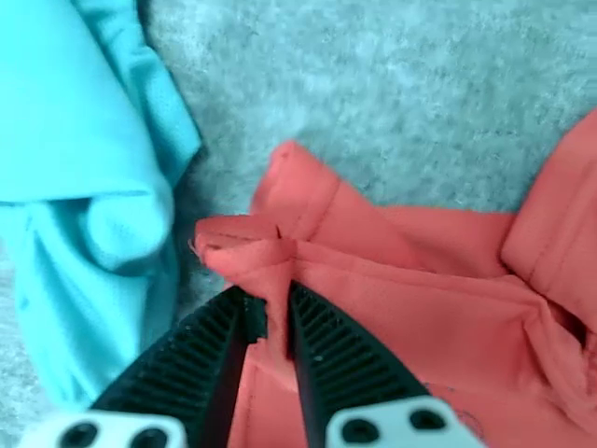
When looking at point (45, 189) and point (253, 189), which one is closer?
point (45, 189)

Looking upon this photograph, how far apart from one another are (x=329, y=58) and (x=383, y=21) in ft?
0.07

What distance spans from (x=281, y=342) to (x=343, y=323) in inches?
0.95

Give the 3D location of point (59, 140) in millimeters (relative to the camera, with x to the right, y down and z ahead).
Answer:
(-56, -19, 104)

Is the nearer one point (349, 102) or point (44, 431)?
point (44, 431)

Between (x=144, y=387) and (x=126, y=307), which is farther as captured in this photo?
(x=126, y=307)

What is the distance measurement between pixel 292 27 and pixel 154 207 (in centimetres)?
7.2

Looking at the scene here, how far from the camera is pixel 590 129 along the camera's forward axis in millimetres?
126

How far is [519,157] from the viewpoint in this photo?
0.465ft

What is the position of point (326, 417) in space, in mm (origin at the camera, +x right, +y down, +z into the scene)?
(7, 36, 78)

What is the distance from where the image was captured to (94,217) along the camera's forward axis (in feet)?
0.35

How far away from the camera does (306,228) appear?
0.13 metres

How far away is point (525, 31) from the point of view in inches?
5.25

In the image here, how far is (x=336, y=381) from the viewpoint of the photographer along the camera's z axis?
8.8 centimetres

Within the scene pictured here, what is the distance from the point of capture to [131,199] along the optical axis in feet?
0.34

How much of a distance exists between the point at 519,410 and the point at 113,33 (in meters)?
0.17

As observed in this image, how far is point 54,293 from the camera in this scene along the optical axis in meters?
0.11

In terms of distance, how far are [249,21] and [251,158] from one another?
1.67 inches

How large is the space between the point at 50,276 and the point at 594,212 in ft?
0.49

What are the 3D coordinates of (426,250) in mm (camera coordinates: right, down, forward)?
(44, 10, 135)

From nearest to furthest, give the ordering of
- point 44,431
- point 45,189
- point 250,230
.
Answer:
1. point 44,431
2. point 45,189
3. point 250,230

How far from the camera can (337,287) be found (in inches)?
5.14

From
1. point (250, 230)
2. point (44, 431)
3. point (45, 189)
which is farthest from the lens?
point (250, 230)
